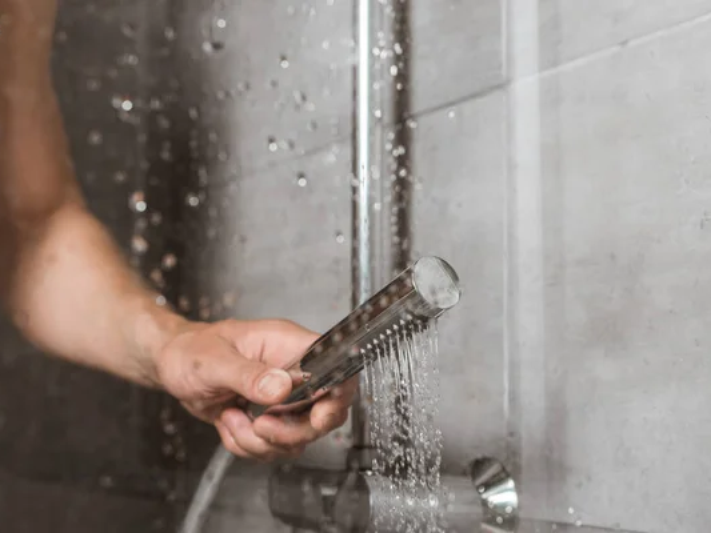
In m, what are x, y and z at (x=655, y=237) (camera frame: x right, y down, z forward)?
(0.21, -0.02, 0.59)

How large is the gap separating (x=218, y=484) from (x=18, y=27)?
35cm

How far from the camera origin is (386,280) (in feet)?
2.34

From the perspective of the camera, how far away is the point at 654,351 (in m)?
0.59

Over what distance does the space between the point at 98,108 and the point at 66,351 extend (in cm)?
17

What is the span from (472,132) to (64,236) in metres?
0.33

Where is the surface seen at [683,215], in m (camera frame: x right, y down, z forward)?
(0.22, -0.03, 0.57)

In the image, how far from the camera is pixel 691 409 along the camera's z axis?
22.1 inches

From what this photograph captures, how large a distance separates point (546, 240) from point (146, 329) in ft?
1.03

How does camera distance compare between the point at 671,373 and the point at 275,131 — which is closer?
the point at 671,373

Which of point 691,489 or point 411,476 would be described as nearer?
point 691,489

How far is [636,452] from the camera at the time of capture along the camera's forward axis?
60 cm

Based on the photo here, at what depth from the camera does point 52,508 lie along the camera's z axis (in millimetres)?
578

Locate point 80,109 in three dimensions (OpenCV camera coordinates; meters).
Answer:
(-0.19, -0.11, 0.61)

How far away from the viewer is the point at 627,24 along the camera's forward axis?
24.3 inches

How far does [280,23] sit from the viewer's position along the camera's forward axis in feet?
2.31

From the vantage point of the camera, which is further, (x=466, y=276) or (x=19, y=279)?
(x=466, y=276)

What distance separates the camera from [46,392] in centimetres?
58

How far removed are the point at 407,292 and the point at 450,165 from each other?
24 cm

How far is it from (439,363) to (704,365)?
196mm

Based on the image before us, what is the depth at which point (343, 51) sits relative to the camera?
73cm
